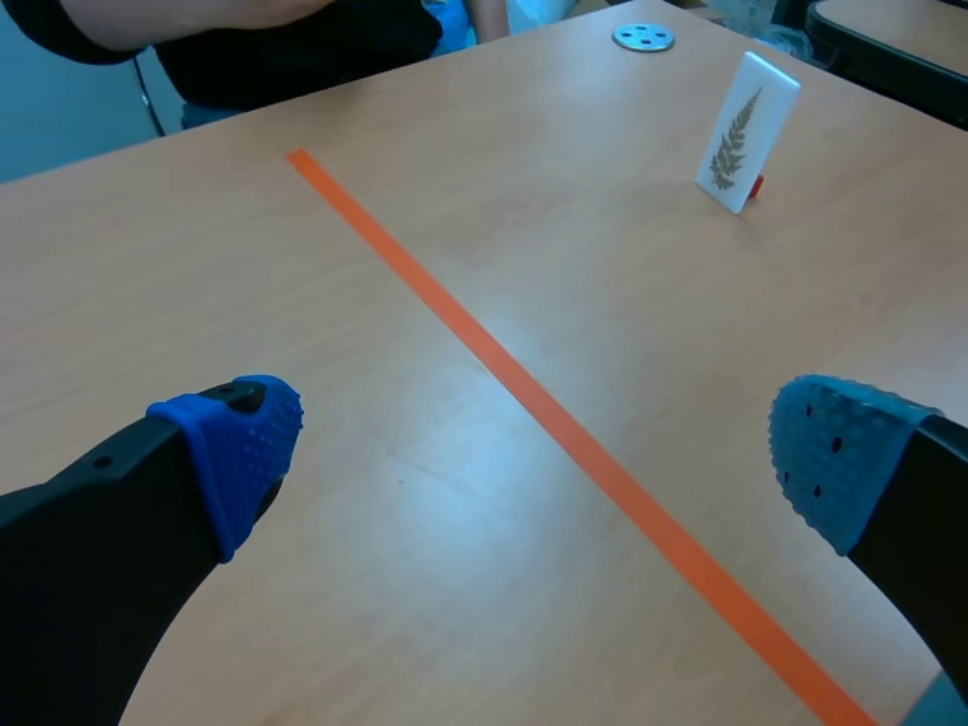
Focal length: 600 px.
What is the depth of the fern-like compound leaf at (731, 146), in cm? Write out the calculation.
Physical span ≈ 7.3 cm
Edge pixels: (718, 186), (747, 101)
Span in pixels = sqrt((747 - 718)^2 + (186 - 101)^2) = 90 px
Distance = focal length * physical span / span in pixels = 600 * 7.3 / 90 = 48.7 cm
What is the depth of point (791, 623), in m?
0.30
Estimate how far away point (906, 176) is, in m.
0.57
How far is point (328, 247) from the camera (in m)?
0.47
